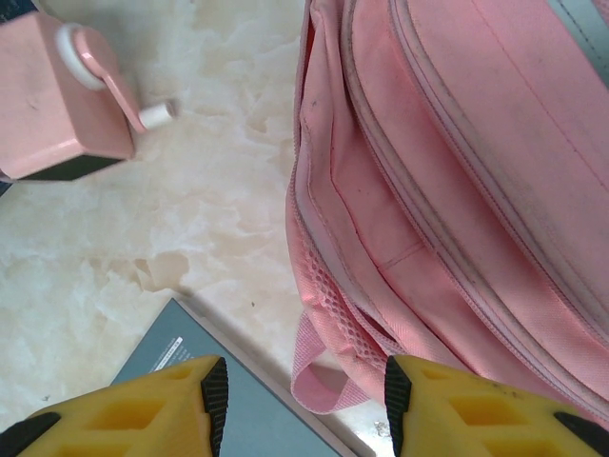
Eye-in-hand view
**how far is the small pink boxy case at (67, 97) away from the gripper tips**
Roughly 194mm.

